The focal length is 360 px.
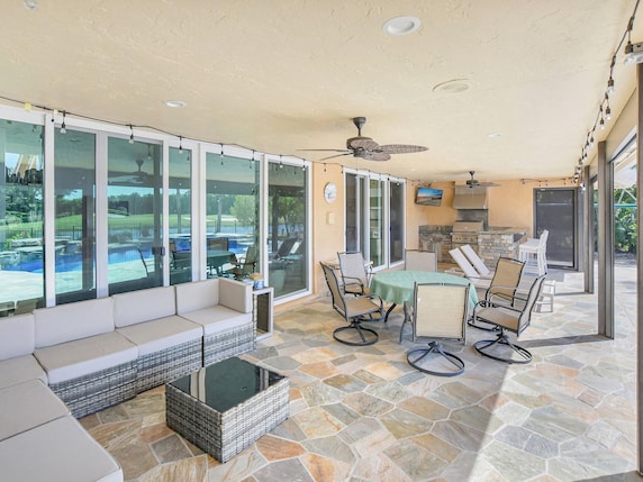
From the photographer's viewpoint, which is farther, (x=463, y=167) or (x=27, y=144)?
(x=463, y=167)

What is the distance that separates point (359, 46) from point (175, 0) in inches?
39.8

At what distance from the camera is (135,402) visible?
9.81 feet

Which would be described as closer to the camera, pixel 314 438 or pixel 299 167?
pixel 314 438

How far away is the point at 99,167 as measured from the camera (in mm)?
3779

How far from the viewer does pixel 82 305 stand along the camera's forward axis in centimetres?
324

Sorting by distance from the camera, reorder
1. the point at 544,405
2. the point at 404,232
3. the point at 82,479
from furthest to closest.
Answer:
1. the point at 404,232
2. the point at 544,405
3. the point at 82,479

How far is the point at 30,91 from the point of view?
2.75 metres

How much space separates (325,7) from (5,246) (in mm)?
3501

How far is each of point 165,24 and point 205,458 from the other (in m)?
2.58

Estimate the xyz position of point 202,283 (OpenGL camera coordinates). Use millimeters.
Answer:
(-1408, -506, -4250)

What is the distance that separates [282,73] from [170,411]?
2.55 metres

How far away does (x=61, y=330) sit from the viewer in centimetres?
305

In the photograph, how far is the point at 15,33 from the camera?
189 centimetres

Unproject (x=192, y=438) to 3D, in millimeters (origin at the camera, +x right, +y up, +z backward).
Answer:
(-889, -1364, -2472)

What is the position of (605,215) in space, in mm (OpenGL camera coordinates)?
(3684, 336, -4815)

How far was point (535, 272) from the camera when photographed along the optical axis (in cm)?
881

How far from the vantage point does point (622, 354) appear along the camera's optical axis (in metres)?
4.15

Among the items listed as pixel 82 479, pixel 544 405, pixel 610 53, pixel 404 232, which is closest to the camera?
pixel 82 479

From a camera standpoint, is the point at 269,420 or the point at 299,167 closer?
the point at 269,420

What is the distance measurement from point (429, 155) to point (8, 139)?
544cm

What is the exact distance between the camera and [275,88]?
277 centimetres

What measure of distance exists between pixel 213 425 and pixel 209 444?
6.1 inches
